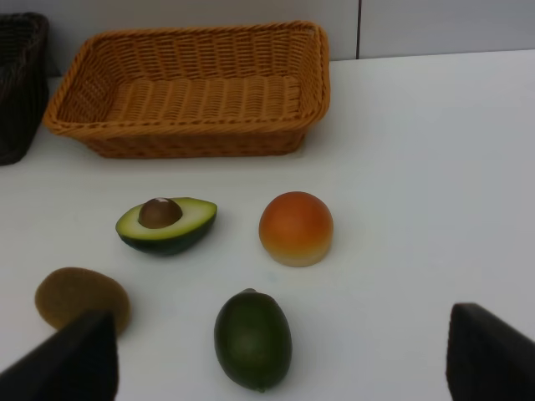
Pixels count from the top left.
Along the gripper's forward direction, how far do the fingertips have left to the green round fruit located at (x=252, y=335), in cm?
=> 19.0 centimetres.
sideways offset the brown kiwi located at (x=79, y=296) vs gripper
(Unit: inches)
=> Approximately 5.6 inches left.
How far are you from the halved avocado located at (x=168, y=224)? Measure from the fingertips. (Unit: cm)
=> I'd put it at 34.1 centimetres.
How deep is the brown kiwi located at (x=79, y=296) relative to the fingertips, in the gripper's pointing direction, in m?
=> That'd be 0.243 metres.
